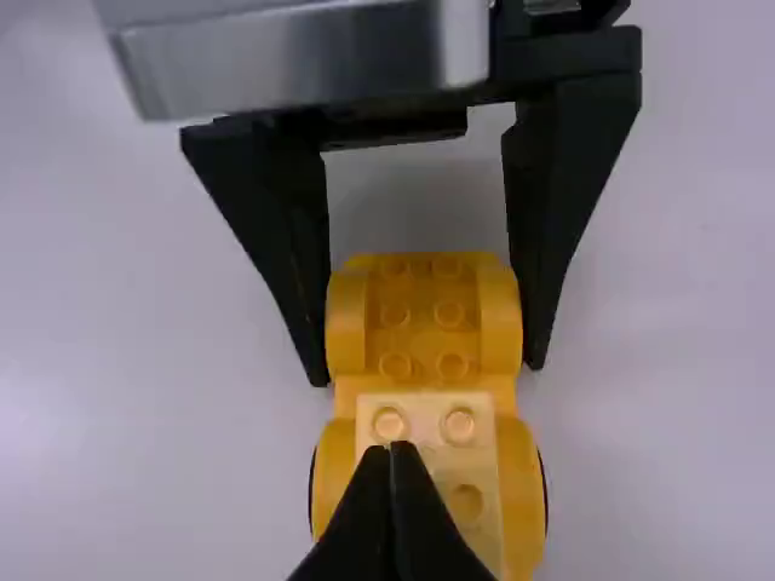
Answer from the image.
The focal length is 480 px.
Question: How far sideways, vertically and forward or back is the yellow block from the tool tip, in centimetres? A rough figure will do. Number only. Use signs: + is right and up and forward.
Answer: [+1, +0, +5]

